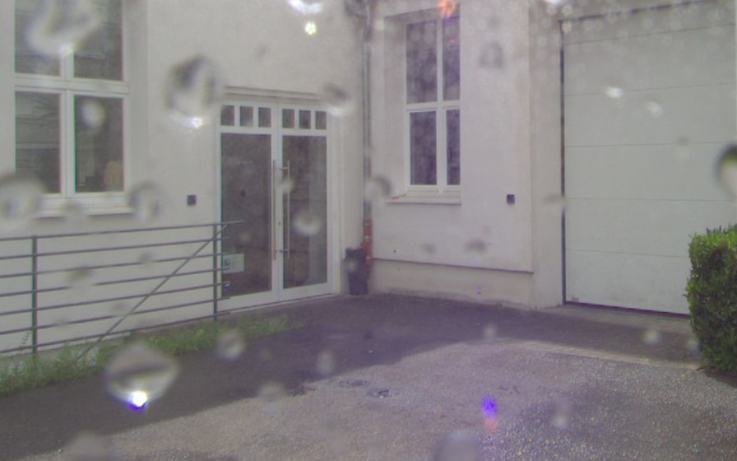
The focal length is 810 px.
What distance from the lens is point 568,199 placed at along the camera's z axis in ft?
32.0

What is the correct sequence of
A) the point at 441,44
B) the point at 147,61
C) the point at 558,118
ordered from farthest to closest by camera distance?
1. the point at 441,44
2. the point at 558,118
3. the point at 147,61

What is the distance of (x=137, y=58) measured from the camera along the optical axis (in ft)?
30.0

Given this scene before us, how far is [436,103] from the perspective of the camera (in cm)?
1078

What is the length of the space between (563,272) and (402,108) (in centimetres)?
317

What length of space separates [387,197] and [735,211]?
15.0 feet

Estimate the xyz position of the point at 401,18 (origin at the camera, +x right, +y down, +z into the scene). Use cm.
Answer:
(46, -280, 1095)

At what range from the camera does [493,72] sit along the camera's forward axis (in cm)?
959

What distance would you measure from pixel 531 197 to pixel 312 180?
3388 millimetres

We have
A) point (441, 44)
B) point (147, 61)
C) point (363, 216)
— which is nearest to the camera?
point (147, 61)

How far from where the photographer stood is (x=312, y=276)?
11709 mm

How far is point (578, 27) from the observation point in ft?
31.1

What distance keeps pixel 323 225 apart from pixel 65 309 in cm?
413

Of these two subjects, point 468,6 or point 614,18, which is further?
point 468,6

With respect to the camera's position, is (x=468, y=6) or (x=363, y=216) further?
(x=363, y=216)

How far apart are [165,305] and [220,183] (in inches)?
59.4

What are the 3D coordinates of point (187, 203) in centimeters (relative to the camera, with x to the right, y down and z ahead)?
(-201, -30, 937)

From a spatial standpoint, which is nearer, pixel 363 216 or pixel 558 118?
pixel 558 118

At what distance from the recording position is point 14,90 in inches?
316

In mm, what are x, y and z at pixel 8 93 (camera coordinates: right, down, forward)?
(-3384, -1264, 8001)

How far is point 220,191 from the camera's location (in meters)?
9.83

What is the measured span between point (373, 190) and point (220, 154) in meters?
2.29

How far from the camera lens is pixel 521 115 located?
9.33m
